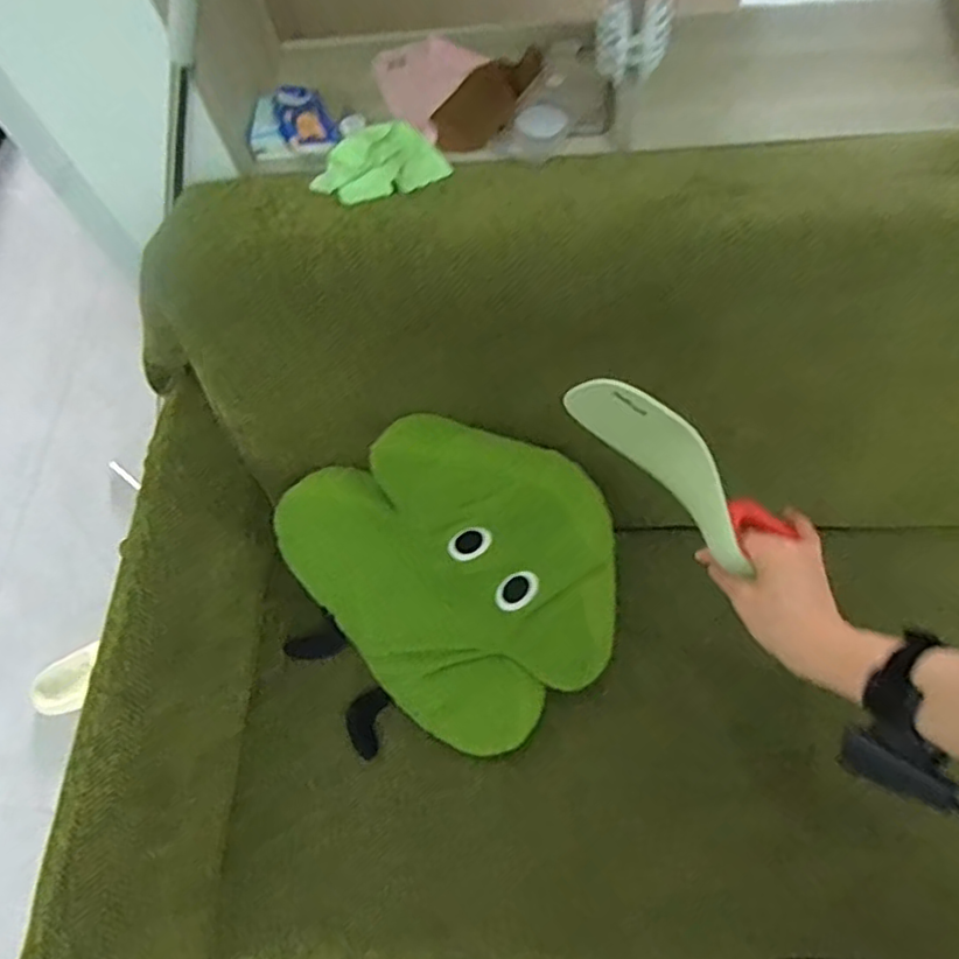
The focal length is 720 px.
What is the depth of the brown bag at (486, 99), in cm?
79.1
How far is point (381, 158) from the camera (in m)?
0.755
